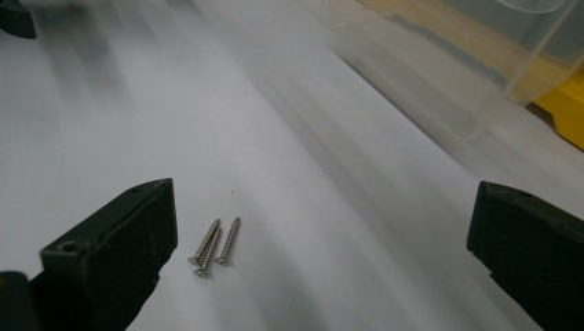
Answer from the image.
[INFO] deeper object, pixel (508,75) vs the screws at (212,244): Pixel (508,75).
[INFO] foreground pick, pixel (541,106) vs pixel (351,251): Pixel (351,251).
[INFO] distance from camera to pixel (360,116): 0.19 m.
[INFO] pixel (541,106) ↔ the screws at (212,244) distance: 0.20 m.
[INFO] pixel (221,185) z-depth: 0.17 m.
